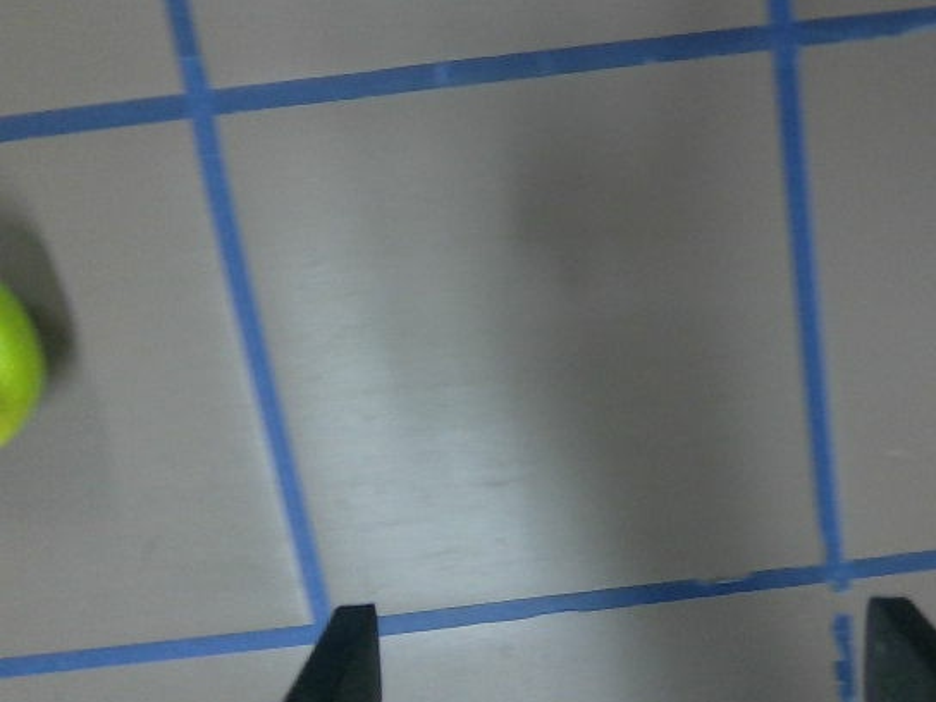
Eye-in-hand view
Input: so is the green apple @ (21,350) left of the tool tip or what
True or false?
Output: True
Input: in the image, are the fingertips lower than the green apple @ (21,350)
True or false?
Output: True
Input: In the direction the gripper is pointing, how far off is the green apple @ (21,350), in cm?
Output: Roughly 15.0 cm
